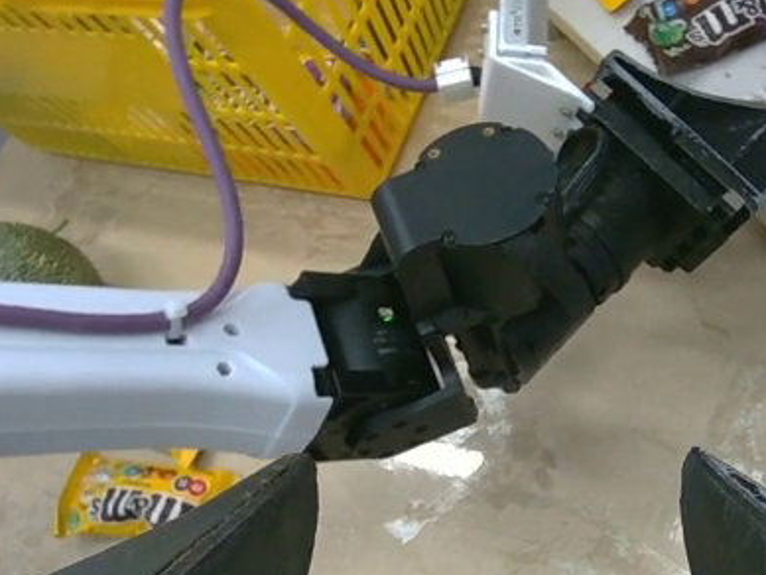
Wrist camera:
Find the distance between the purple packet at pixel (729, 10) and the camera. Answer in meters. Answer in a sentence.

Looking through the camera, the purple packet at pixel (729, 10) is about 0.447 m away.

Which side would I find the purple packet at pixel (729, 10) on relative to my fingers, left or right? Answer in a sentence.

With respect to the fingers, the purple packet at pixel (729, 10) is located on the right.

